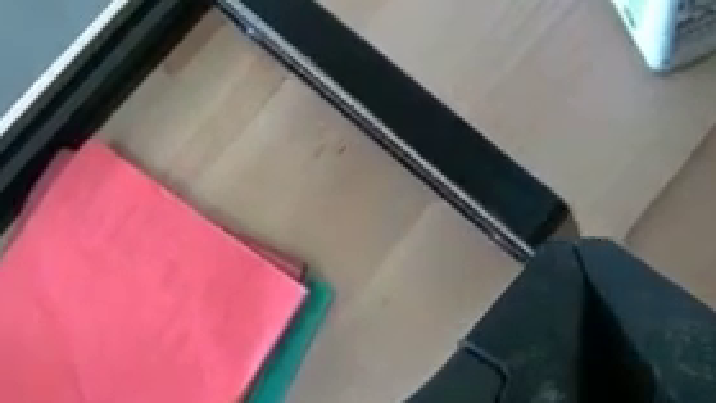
Camera-to-point at (450, 322) range? Reply in plain English. Answer: The point at (450, 322) sits about 0.326 m away.
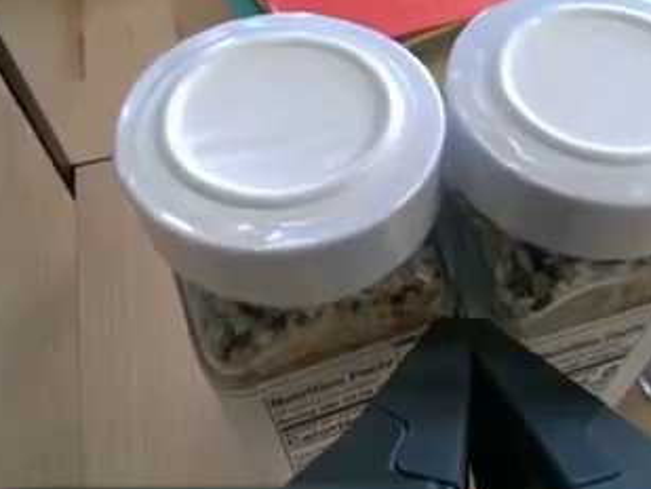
Camera-to-point at (424, 401) range? Reply in plain English. Answer: The point at (424, 401) sits about 0.075 m away.
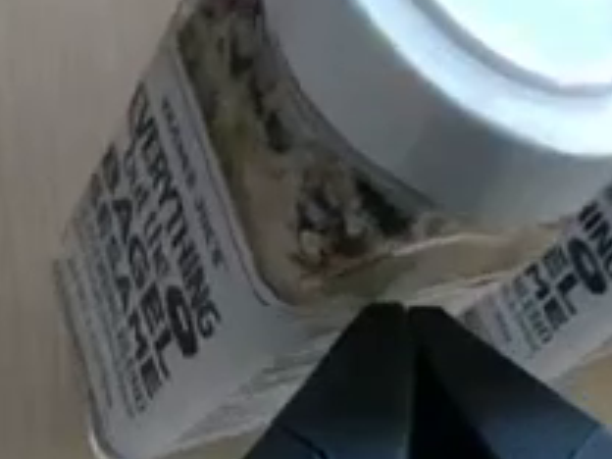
Camera-to-point at (392, 336) range? Reply in plain English. Answer: The point at (392, 336) sits about 0.096 m away.
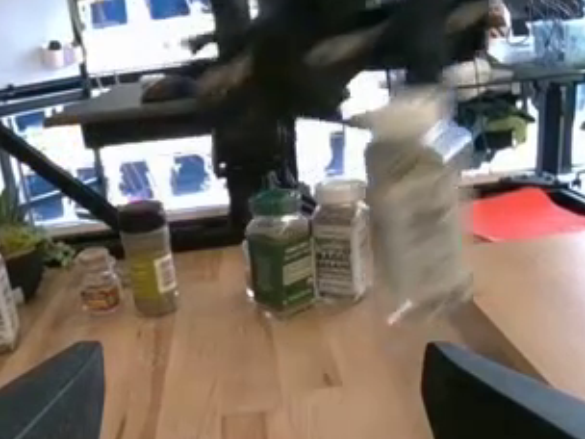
Camera-to-point at (370, 343) range? Reply in plain English. Answer: The point at (370, 343) sits about 0.503 m away.
